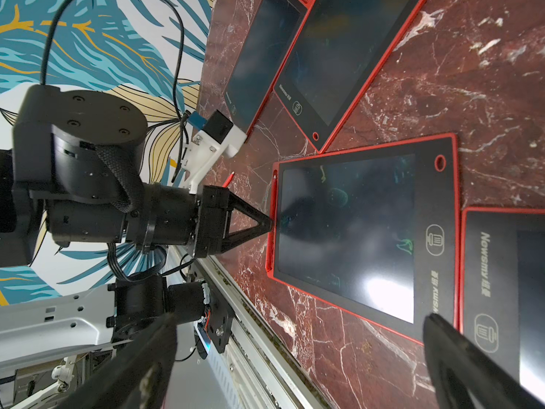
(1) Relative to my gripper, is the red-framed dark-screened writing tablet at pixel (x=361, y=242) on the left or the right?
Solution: right
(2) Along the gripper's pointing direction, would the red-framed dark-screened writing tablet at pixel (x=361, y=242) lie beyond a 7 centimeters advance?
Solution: Yes.
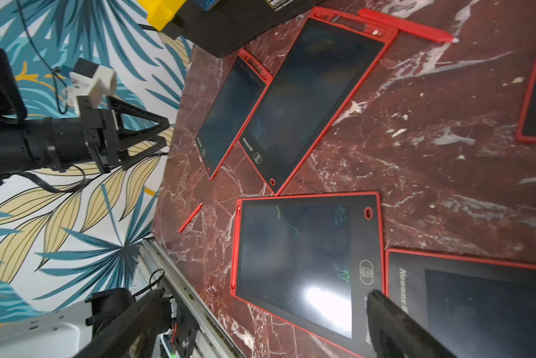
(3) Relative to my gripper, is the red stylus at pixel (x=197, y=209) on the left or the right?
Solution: left
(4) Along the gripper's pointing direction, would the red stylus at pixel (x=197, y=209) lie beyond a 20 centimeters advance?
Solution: Yes.
